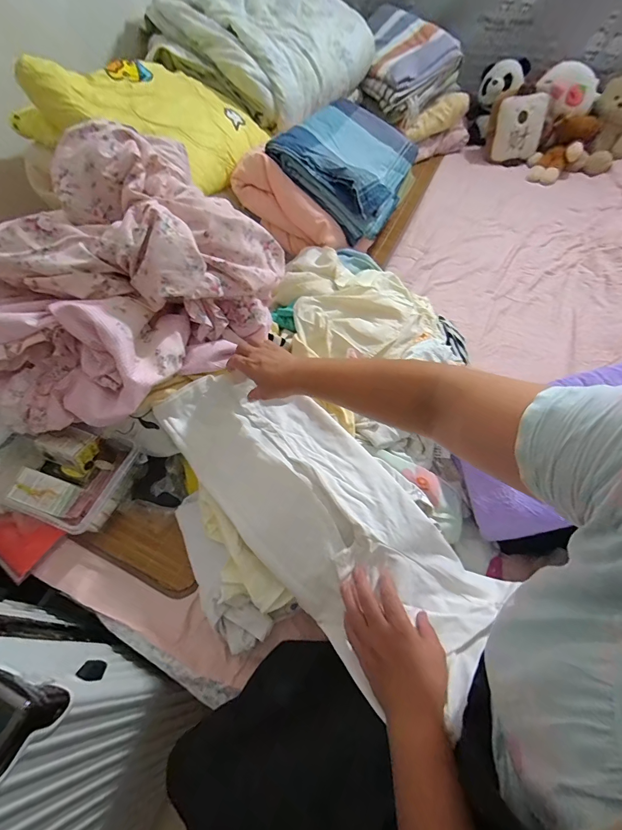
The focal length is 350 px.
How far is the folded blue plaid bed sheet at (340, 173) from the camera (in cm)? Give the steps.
Edges: (278, 135), (373, 240)
True span ≈ 34.0 cm
Apparent span = √((373 − 278)² + (240 − 135)²) = 142 px
Depth = focal length × true span / apparent span = 350 × 34.0 / 142 = 83.8 cm
